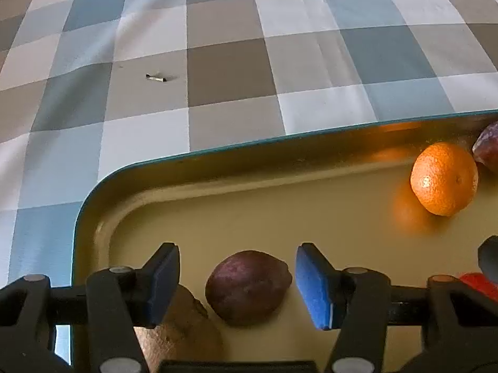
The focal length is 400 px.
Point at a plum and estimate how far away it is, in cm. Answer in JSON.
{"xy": [245, 289], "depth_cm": 17.7}
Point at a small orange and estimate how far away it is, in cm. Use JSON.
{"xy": [445, 176], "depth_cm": 19.4}
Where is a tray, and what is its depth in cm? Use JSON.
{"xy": [321, 188], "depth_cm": 22.8}
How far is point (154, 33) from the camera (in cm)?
32.8
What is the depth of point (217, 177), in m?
0.230
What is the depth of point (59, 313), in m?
0.089
